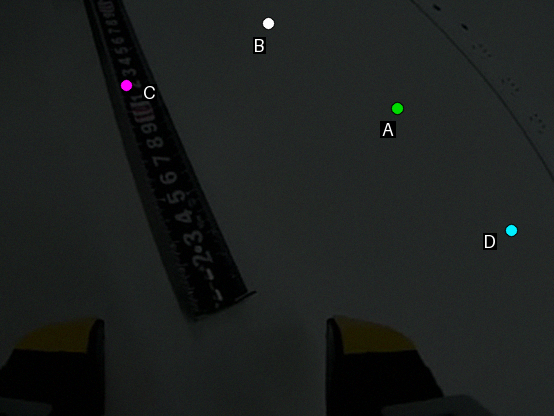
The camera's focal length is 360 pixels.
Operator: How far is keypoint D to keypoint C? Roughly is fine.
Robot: Around 256 mm
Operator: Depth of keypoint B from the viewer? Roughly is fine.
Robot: Around 225 mm
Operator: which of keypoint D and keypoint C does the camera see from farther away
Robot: Keypoint D
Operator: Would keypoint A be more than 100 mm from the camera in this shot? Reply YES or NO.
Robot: YES
